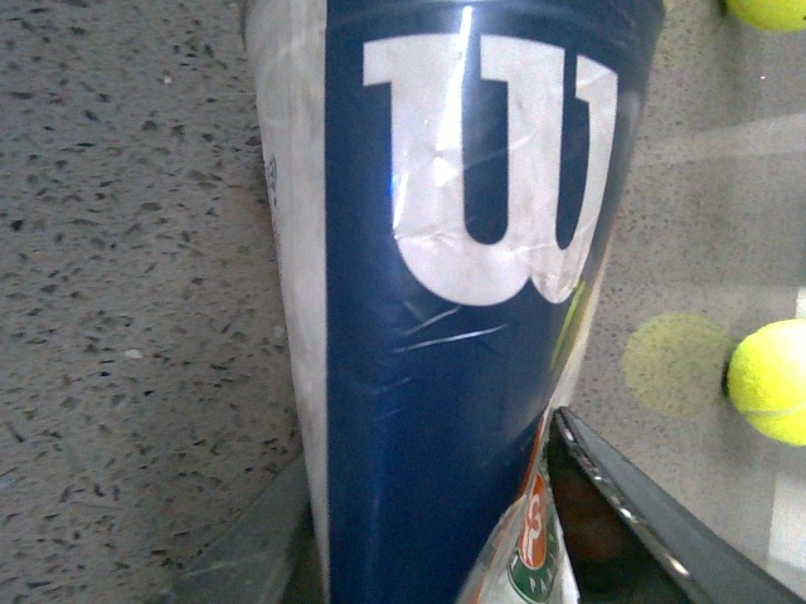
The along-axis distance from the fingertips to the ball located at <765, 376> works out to 0.131 m.
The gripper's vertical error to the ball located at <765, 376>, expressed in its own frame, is 0.091 m down.
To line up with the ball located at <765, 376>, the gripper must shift right.
